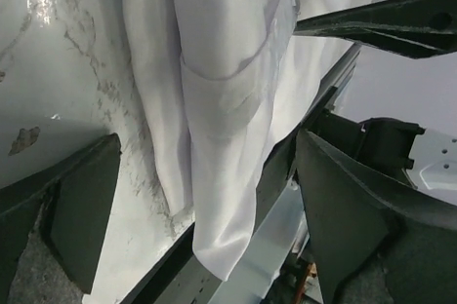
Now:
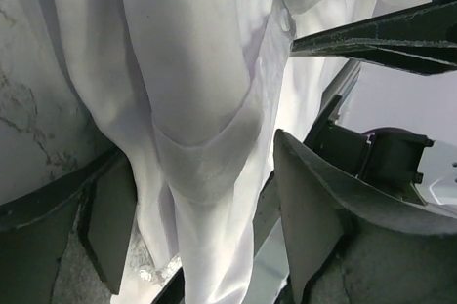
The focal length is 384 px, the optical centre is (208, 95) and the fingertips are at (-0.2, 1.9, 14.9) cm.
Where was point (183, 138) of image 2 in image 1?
[208, 72]
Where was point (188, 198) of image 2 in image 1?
[207, 132]
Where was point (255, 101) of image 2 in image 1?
[269, 54]
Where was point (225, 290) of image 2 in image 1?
[229, 237]
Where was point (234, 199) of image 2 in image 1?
[246, 143]
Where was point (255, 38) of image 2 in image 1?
[271, 4]
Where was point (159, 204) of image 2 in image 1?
[177, 150]
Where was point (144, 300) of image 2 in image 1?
[157, 252]
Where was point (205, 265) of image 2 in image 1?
[216, 202]
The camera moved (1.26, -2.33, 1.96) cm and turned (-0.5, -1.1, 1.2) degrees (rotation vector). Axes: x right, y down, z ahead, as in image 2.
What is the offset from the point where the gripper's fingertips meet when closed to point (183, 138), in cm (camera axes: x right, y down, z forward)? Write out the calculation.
Match in image 1: (208, 72)
Lens distortion: small
Corrected for the turn = (208, 72) rotated by (0.5, 1.1, -1.2) degrees = (215, 69)
Shift in y = 69 - 138 = -69 px
Pixels from centre = 69 - 95 = -26 px
Depth = (focal length × move down - pixels from centre × move ahead) / shift = (384 × (-2.33) - (-26) × 1.96) / (-69) = (-894.72 - (-50.96)) / (-69) = -843.76 / (-69) = 12.2 cm
Right of the camera = (x - centre x) × depth / focal length = (183 - 208) × 12.2 / 384 = -0.8 cm
Down from the camera = (y - centre y) × depth / focal length = (138 - 95) × 12.2 / 384 = 1.4 cm
From the fingertips = (right, down, depth) - fingertips = (-0.8, 1.4, 12.2) - (-0.2, 1.9, 14.9) = (-0.6, -0.5, -2.7) cm
Between the fingers? no
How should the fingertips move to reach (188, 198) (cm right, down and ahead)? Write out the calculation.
Match in image 1: (207, 132)
Lens distortion: small
Corrected for the turn = (207, 132) rotated by (0.5, 1.1, -1.2) degrees = (215, 129)
Shift in y = 129 - 198 = -69 px
Pixels from centre = 129 - 95 = 34 px
Depth = (focal length × move down - pixels from centre × move ahead) / shift = (384 × (-2.33) - 34 × 1.96) / (-69) = (-894.72 - 66.64) / (-69) = -961.36 / (-69) = 13.9 cm
Right of the camera = (x - centre x) × depth / focal length = (188 - 208) × 13.9 / 384 = -0.7 cm
Down from the camera = (y - centre y) × depth / focal length = (198 - 95) × 13.9 / 384 = 3.7 cm
From the fingertips = (right, down, depth) - fingertips = (-0.7, 3.7, 13.9) - (-0.2, 1.9, 14.9) = (-0.5, 1.8, -1.0) cm
Between the fingers? yes
